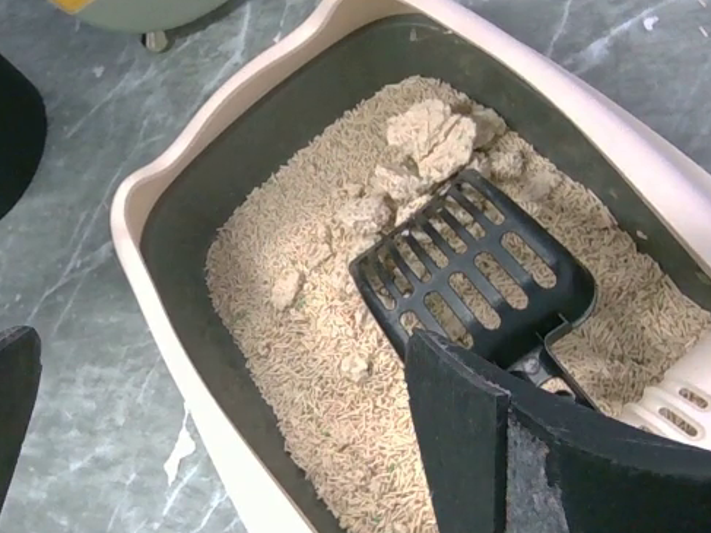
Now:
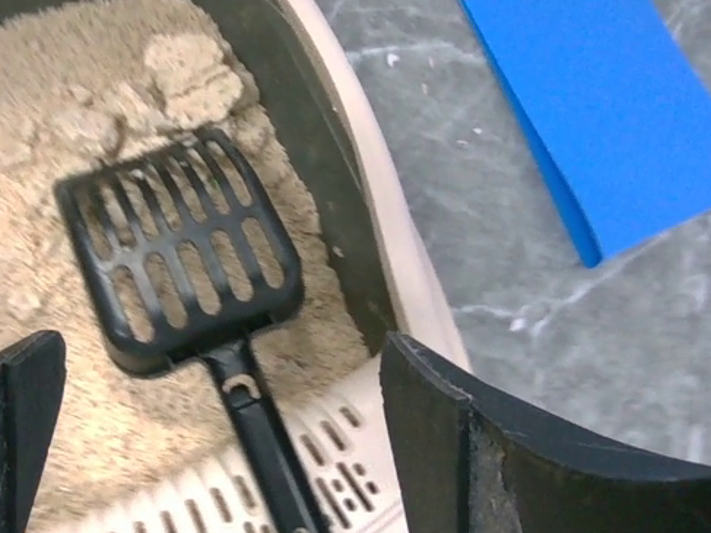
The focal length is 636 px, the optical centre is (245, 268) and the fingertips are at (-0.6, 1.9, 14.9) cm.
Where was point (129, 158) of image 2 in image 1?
[401, 223]
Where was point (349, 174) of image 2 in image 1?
[606, 160]
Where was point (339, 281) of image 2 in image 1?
[658, 264]
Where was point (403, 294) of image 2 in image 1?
[705, 254]
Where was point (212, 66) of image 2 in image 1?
[444, 121]
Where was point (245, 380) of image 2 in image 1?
[559, 384]
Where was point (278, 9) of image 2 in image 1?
[483, 47]
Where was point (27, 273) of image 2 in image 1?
[351, 343]
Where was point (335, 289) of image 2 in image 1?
[658, 275]
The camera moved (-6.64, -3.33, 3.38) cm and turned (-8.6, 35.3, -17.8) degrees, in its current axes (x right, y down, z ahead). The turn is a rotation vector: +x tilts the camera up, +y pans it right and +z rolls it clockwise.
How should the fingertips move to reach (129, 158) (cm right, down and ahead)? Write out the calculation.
In image 1: (401, 223)
Lens distortion: small
Corrected for the turn = (401, 223) rotated by (8.6, -35.3, 17.8) degrees = (23, 109)
Disparity in x = 23 - 129 = -106 px
Pixels from centre = 23 - 245 = -222 px
Depth = (focal length · move right - pixels from centre · move ahead) / disparity = (636 · (-6.64) - (-222) · 3.38) / (-106) = (-4223.04 - (-750.36)) / (-106) = -3472.68 / (-106) = 32.8 cm
Right of the camera = (x - centre x) · depth / focal length = (129 - 245) · 32.8 / 636 = -6.0 cm
Down from the camera = (y - centre y) · depth / focal length = (158 - 268) · 32.8 / 636 = -5.7 cm
From the fingertips = (right, down, depth) - fingertips = (-6.0, -5.7, 32.8) - (-0.6, 1.9, 14.9) = (-5.4, -7.6, 17.9) cm
Between the fingers? no
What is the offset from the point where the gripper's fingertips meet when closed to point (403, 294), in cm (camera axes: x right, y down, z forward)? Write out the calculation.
In image 1: (705, 254)
Lens distortion: small
Corrected for the turn = (705, 254) rotated by (8.6, -35.3, 17.8) degrees = (256, 229)
Disparity in x = 256 - 403 = -147 px
Pixels from centre = 256 - 245 = 11 px
Depth = (focal length · move right - pixels from centre · move ahead) / disparity = (636 · (-6.64) - 11 · 3.38) / (-147) = (-4223.04 - 37.18) / (-147) = -4260.22 / (-147) = 29.0 cm
Right of the camera = (x - centre x) · depth / focal length = (403 - 245) · 29.0 / 636 = 7.2 cm
Down from the camera = (y - centre y) · depth / focal length = (294 - 268) · 29.0 / 636 = 1.2 cm
From the fingertips = (right, down, depth) - fingertips = (7.2, 1.2, 29.0) - (-0.6, 1.9, 14.9) = (7.8, -0.7, 14.1) cm
Between the fingers? no
